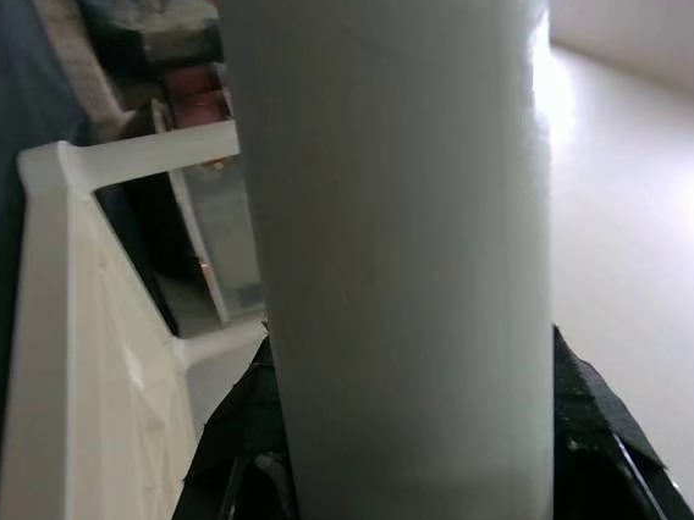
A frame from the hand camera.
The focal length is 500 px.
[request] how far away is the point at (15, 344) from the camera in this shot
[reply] 0.360 m
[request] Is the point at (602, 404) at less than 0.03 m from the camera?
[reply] No
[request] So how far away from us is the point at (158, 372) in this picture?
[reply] 0.653 m
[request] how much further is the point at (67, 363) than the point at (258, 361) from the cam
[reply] 0.269 m
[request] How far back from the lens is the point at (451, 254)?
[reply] 0.052 m
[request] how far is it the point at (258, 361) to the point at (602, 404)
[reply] 0.054 m
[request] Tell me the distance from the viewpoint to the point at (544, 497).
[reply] 0.060 m
